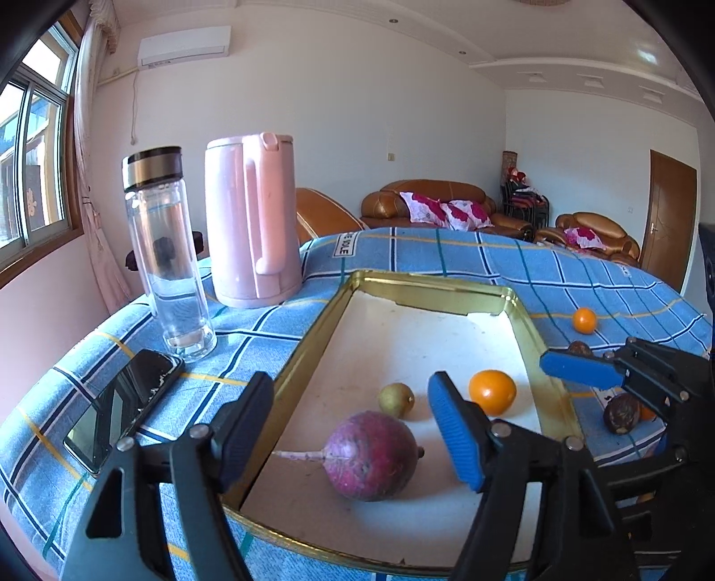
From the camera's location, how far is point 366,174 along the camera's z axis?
257.3cm

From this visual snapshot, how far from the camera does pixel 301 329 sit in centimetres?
29.6

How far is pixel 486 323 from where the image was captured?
29.4 cm

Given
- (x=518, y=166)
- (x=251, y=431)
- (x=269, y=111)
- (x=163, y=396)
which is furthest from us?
(x=518, y=166)

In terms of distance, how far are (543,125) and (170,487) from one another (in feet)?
16.304

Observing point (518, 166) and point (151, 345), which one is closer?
point (151, 345)

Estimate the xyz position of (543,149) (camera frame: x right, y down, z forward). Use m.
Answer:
(2.975, -2.408, 2.890)

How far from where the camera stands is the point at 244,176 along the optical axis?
0.270 metres

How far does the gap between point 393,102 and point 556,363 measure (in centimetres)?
316.9

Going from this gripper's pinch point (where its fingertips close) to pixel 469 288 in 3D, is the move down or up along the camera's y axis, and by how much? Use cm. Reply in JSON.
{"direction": "up", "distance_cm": 5.4}

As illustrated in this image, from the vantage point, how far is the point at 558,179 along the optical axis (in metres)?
2.862

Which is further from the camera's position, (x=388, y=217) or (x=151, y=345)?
(x=388, y=217)

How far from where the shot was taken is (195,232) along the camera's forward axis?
1708 millimetres

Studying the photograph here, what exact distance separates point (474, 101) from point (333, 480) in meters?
4.426

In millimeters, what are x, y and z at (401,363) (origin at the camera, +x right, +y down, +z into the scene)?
(47, 52, 240)

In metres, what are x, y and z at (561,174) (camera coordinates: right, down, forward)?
(3.143, -1.939, 2.789)

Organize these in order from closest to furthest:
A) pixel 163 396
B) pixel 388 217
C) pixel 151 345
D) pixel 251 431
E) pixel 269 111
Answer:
pixel 251 431 < pixel 163 396 < pixel 151 345 < pixel 269 111 < pixel 388 217

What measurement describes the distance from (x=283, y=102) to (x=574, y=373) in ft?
8.615

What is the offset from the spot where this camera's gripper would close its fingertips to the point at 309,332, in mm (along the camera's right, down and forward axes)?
(-31, -14, 78)

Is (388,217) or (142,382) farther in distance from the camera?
(388,217)

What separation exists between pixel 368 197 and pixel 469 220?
107.4 centimetres

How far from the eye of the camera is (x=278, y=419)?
0.553 ft

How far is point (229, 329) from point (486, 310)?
30.7 centimetres

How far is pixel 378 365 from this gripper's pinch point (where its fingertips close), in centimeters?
11.2

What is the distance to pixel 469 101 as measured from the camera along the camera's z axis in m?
2.766

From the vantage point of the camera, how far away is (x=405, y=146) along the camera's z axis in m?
2.645

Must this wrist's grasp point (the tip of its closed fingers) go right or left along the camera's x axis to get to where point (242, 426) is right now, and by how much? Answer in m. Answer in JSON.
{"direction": "left", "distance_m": 0.036}
